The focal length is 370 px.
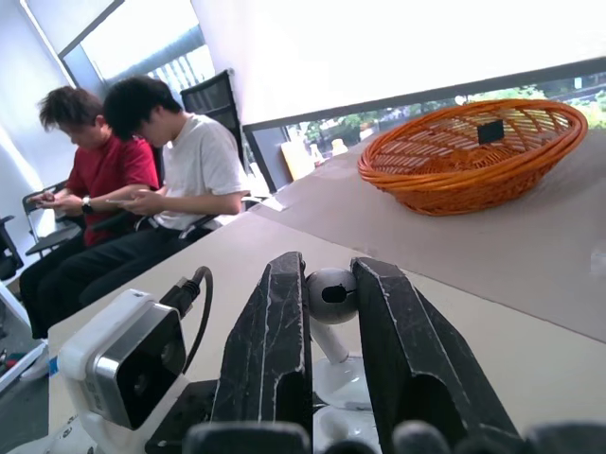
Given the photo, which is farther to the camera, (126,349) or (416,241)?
(416,241)

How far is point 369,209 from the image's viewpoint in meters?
0.551

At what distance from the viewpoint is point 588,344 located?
10.23 inches

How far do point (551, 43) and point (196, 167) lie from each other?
988mm

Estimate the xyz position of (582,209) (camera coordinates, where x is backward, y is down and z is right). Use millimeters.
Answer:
(-379, -20, 289)

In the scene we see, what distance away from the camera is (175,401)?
19.7 centimetres

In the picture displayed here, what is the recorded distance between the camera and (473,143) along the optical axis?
0.557m

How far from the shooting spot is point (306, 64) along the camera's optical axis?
1116mm

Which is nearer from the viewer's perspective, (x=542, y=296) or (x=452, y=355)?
(x=452, y=355)

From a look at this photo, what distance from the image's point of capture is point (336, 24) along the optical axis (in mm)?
978

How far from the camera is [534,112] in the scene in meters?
0.481

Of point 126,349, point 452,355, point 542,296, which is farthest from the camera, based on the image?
point 542,296

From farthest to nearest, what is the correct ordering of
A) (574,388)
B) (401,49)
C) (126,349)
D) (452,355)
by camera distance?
(401,49), (574,388), (126,349), (452,355)

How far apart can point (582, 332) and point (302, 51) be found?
1.052m

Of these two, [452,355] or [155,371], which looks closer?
[452,355]

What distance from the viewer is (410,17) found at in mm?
831

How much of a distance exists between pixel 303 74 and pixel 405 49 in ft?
1.197

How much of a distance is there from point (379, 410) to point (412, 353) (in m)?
0.019

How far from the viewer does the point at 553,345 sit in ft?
0.882

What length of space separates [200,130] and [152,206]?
29.5 cm

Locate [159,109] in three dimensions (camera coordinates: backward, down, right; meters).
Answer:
(-1.136, -0.369, -0.447)

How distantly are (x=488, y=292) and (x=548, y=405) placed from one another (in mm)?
114

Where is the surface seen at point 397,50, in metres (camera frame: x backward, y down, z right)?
(-0.885, -0.429, 0.224)
